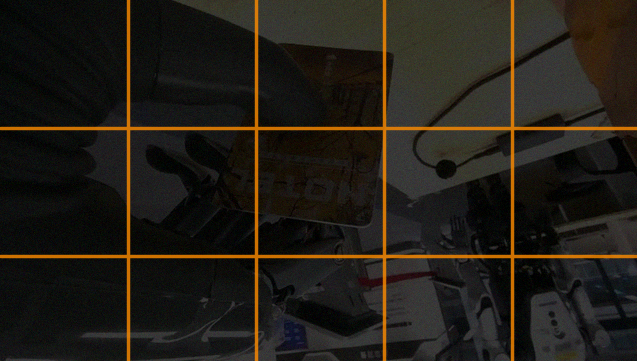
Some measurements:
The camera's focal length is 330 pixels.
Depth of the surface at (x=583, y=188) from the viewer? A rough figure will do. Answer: 2.2 metres
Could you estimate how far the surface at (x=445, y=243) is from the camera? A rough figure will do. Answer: 2.0 metres
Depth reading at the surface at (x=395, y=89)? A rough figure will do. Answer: 0.3 metres
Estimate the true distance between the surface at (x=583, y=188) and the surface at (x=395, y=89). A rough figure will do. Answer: 2.7 metres
